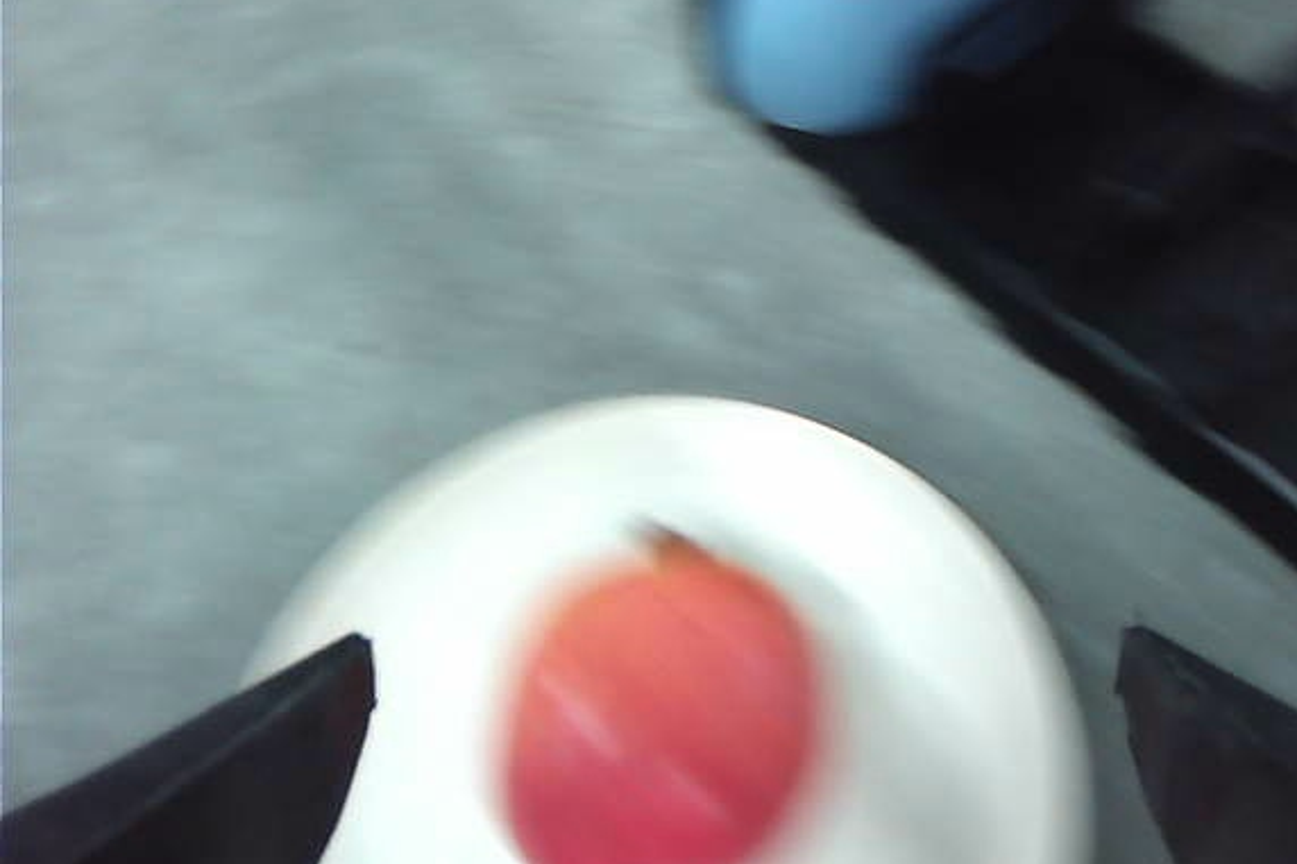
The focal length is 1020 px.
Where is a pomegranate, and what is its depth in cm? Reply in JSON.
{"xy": [658, 722], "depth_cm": 21.5}
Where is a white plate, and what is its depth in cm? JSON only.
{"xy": [942, 627], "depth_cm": 26.8}
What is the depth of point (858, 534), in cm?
28.1
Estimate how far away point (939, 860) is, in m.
0.242
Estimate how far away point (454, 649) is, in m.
0.279
